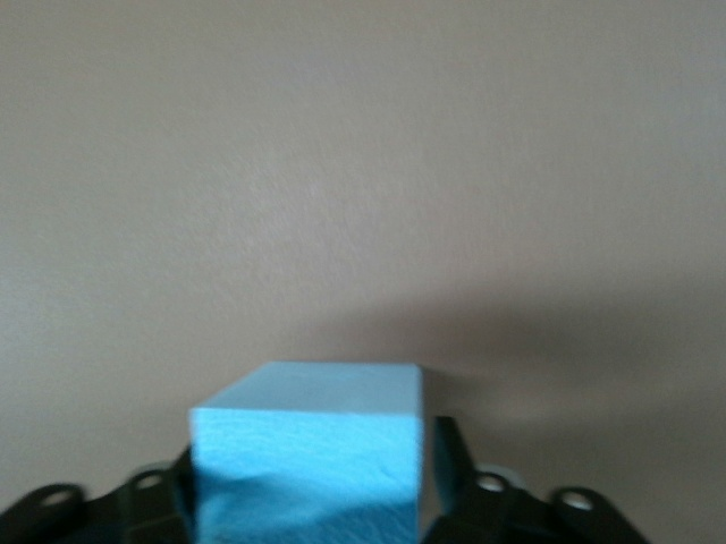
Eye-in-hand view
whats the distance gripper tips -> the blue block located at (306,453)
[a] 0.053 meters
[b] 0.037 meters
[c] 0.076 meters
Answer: [a]
